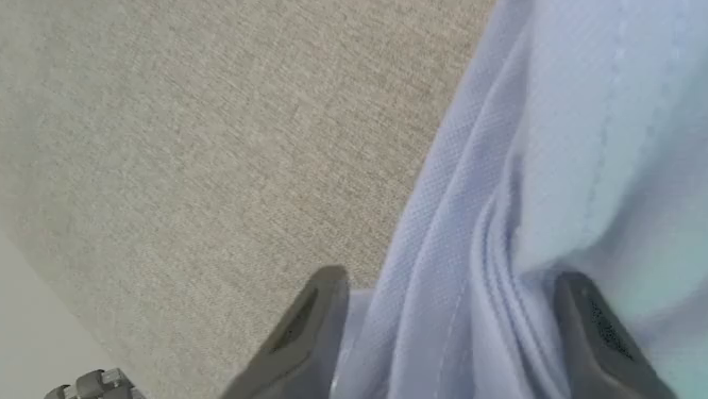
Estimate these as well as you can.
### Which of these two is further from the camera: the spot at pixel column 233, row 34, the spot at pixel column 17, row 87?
spot at pixel column 17, row 87

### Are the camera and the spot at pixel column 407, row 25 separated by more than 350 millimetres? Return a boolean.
False

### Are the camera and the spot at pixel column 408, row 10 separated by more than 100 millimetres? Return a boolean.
True

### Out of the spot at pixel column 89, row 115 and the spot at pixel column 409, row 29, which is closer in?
spot at pixel column 409, row 29

